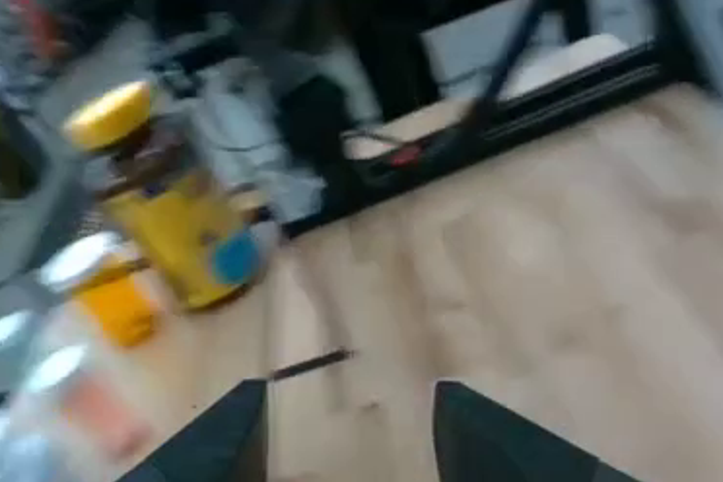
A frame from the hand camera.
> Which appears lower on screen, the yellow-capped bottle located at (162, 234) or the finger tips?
In the 2D image, the finger tips appear lower than the yellow-capped bottle located at (162, 234).
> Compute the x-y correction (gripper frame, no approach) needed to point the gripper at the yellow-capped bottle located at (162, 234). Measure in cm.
Move 8.8 centimeters left and 3.5 centimeters down.
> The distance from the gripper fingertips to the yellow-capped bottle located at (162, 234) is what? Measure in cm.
Close to 27.5 centimeters.
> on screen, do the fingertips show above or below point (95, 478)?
In the picture, the fingertips are above point (95, 478).
